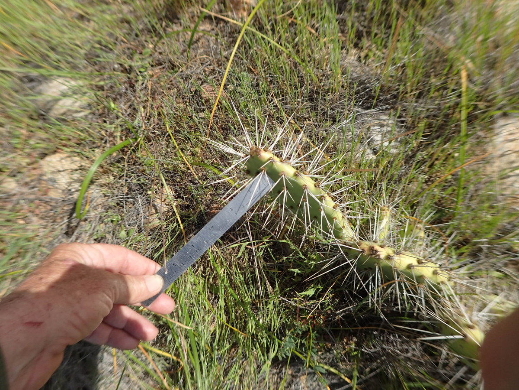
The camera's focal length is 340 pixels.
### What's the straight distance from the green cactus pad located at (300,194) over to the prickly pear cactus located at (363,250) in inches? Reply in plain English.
Estimated: 2.8 inches.

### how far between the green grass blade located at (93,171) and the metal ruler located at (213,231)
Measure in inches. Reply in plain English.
Straight line: 5.5 inches.

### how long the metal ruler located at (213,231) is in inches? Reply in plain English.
I'd guess 6.3 inches.

